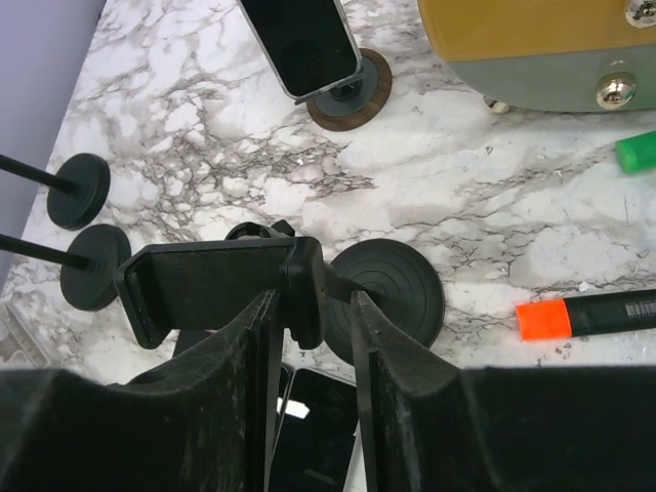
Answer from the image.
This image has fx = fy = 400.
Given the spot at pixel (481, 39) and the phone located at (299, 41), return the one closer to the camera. The spot at pixel (481, 39) is closest.
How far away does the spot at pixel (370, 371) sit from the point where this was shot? 8.2 cm, roughly.
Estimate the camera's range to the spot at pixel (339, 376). 35.0 cm or so.
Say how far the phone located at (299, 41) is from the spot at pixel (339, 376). 28.7 cm or so.
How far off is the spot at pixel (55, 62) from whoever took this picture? The depth is 66.6 cm.
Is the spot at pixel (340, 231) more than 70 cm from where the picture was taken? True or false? False.
